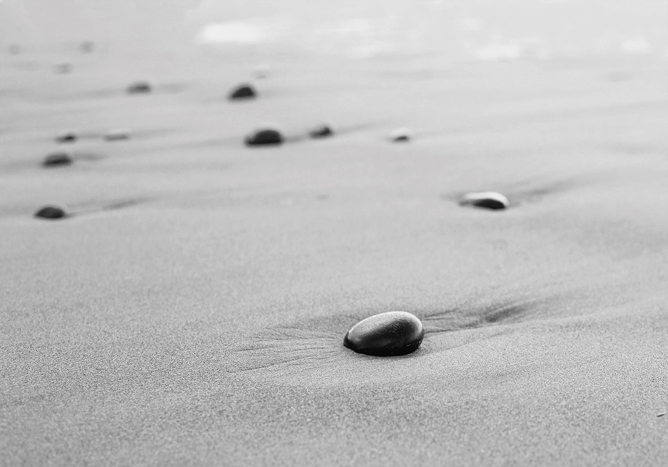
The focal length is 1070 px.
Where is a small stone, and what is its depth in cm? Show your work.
Pixel: (385, 335)
Endpoints: (343, 340), (423, 329)
Size in pixels = √((423 − 343)² + (340 − 329)²) = 81 px
Real size ≈ 5.5 cm
Distance = focal length × real size / size in pixels = 1070 × 5.5 / 81 = 72.7 cm
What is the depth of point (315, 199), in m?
1.029
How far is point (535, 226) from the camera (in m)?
0.942
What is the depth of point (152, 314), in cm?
77.4
